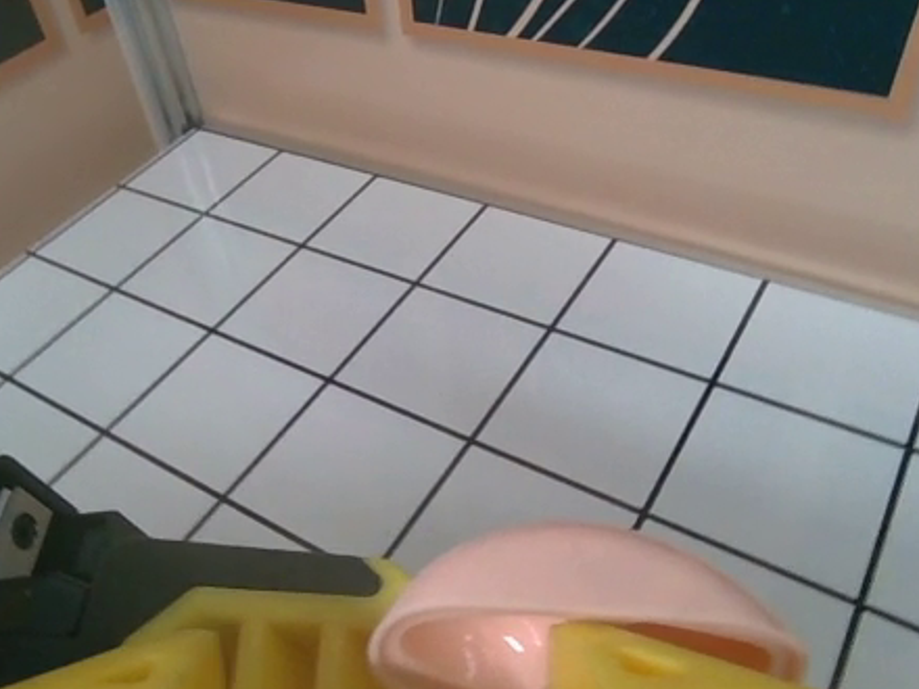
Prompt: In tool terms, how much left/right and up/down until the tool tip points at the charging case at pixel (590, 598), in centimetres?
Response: Right 2.1 cm; up 1.1 cm

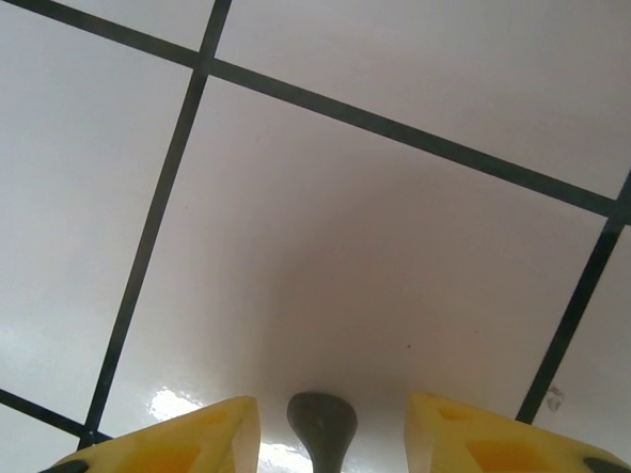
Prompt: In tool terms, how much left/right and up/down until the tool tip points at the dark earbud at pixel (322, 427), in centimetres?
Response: Left 0.2 cm; down 0.5 cm

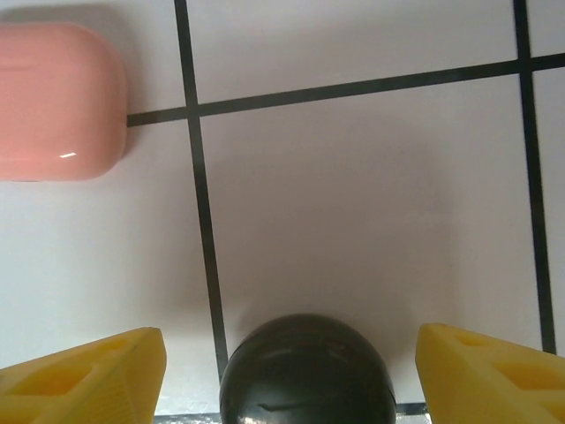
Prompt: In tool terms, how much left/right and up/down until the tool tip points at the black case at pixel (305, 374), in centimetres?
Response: Right 0.4 cm; down 0.8 cm

